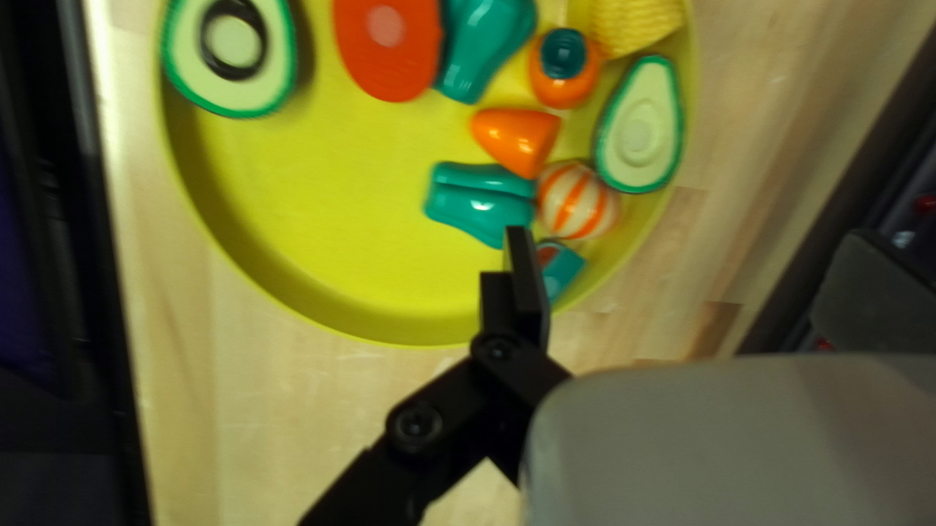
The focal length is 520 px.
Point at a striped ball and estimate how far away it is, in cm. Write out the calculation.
Location: (578, 199)
Opposite edges: (537, 200), (621, 200)
Apparent span = 621 − 537 = 84 px
Real span ≈ 4.4 cm
Depth = focal length × real span / apparent span = 520 × 4.4 / 84 = 27.2 cm
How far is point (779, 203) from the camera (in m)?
0.34
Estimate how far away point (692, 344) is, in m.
0.39
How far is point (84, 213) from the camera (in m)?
0.25
